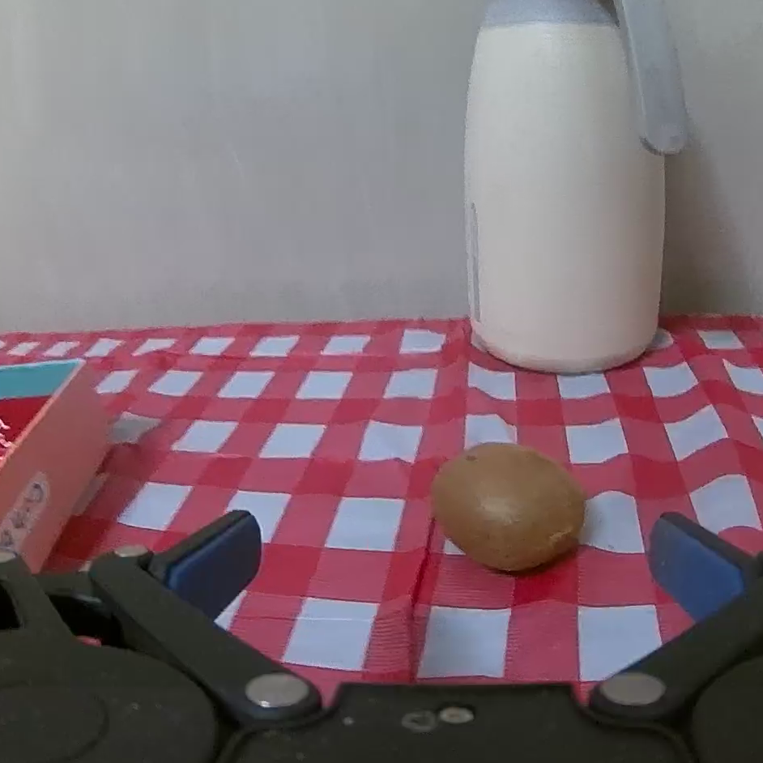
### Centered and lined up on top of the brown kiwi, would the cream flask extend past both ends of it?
yes

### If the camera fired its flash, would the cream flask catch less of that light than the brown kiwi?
yes

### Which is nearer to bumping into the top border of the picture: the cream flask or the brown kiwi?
the cream flask

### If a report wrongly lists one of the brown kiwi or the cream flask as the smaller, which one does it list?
the cream flask

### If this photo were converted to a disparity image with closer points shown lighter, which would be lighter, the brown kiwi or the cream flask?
the brown kiwi

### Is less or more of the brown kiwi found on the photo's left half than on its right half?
less

